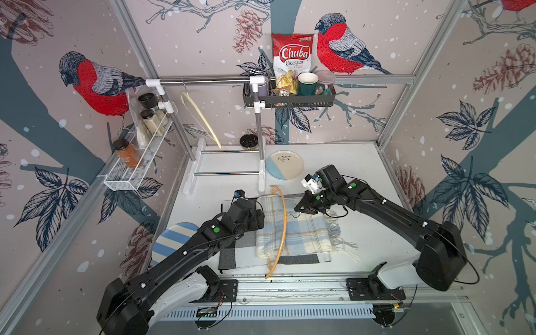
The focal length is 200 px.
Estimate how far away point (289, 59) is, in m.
0.803
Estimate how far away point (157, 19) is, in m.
0.784
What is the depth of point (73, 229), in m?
0.535
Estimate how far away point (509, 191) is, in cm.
59.6
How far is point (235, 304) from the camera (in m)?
0.720
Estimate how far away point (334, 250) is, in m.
0.818
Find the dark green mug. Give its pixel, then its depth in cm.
(308, 83), 81.3 cm
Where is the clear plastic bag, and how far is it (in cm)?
(144, 140), 72.4 cm
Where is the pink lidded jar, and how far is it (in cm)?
(327, 78), 85.8 cm
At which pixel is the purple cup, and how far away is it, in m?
(263, 90), 0.833 m
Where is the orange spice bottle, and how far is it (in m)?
(129, 153), 0.680 m
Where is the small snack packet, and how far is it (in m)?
(281, 91), 0.859 m
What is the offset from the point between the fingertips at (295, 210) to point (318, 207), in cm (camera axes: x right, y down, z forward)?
7.2, -2.7, -8.0
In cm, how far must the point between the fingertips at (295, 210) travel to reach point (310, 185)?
11.2
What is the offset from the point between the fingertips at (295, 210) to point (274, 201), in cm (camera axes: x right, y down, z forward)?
-8.1, -0.5, 14.9
